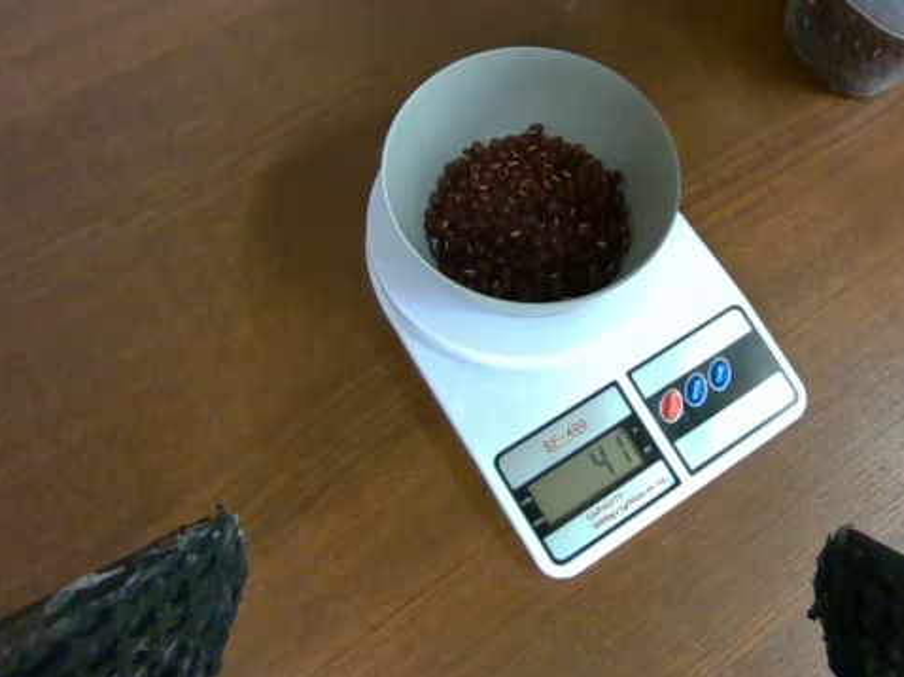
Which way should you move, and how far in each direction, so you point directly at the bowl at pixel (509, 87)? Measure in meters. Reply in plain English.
I'd say 0.014m left and 0.053m up.
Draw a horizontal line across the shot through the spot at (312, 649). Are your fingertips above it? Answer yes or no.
Yes.
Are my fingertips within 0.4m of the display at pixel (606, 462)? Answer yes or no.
yes
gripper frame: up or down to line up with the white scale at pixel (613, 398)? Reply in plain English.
The gripper should go down.
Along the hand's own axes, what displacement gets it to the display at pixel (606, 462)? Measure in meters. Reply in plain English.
It's 0.030m right, 0.099m down and 0.155m forward in the gripper's frame.
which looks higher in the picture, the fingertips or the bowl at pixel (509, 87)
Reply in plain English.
The bowl at pixel (509, 87) is higher in the picture.
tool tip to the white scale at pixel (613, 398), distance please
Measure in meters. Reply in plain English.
Looks like 0.192m.
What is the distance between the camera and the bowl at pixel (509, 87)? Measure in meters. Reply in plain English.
The depth is 0.276m.
